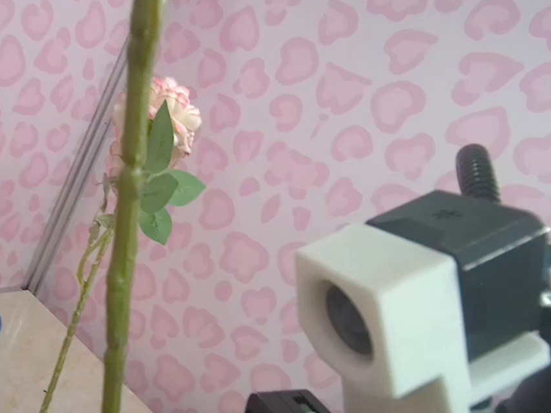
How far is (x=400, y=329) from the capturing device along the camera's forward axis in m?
0.103

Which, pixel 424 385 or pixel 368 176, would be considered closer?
pixel 424 385

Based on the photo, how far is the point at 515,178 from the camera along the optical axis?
0.726m

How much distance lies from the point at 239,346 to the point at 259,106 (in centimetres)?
39.8

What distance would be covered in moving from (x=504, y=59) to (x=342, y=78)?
0.652 ft

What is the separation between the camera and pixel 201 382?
79.4 cm

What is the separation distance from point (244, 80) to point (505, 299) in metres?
0.741

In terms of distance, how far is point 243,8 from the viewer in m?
0.820

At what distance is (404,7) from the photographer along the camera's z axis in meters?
0.765

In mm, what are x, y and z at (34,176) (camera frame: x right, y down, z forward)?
(-455, -60, 759)

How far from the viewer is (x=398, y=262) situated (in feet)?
0.354

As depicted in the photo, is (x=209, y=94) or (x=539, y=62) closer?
(x=539, y=62)

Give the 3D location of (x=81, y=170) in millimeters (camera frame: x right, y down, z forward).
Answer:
(-396, -75, 846)

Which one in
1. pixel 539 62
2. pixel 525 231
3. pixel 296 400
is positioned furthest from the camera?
pixel 539 62

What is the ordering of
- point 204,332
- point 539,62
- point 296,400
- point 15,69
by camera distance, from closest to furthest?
point 296,400, point 15,69, point 539,62, point 204,332

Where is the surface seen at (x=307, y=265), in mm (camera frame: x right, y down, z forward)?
(7, 15, 120)

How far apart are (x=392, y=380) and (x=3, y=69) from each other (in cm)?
71.1

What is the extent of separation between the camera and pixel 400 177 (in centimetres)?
75.4

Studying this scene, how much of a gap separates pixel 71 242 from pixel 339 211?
536 mm

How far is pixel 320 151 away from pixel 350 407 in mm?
644

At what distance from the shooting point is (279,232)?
30.90 inches

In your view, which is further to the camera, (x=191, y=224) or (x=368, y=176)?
(x=191, y=224)

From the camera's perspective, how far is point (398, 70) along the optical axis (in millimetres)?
763
